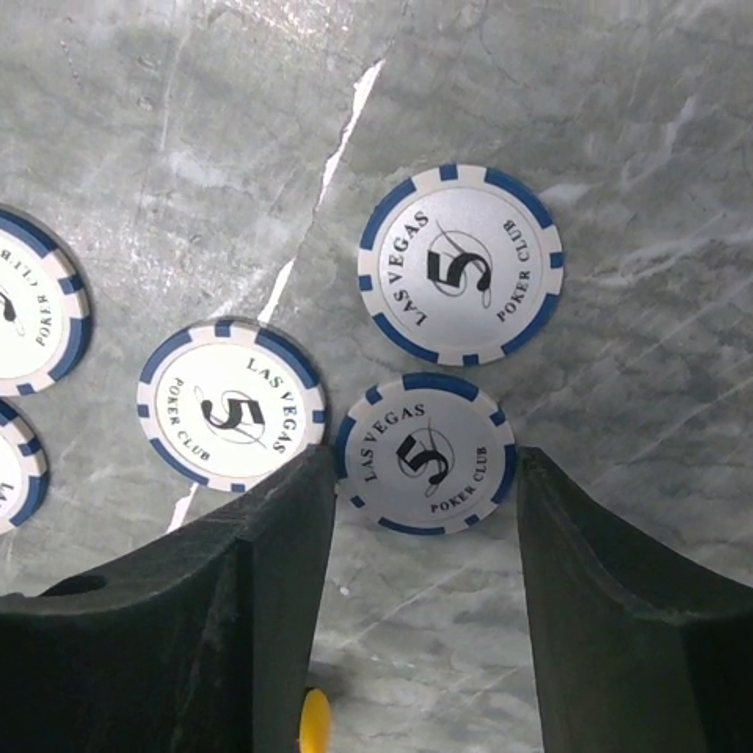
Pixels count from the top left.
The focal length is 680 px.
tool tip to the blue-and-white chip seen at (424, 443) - 0.3cm
